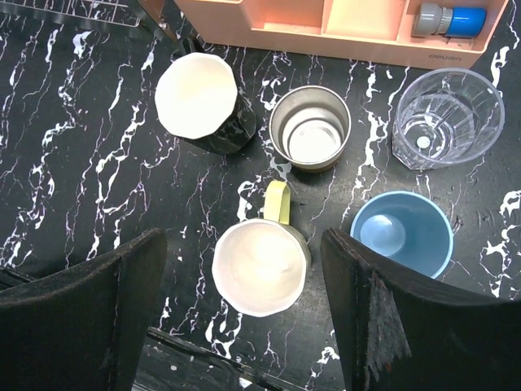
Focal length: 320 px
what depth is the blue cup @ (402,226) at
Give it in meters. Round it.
0.35 meters.
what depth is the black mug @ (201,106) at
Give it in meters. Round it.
0.30 meters.
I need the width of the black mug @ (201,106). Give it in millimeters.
78 millimeters.
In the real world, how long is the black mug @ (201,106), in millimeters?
111 millimeters.
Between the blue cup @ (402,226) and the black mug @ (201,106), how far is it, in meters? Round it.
0.25 meters.
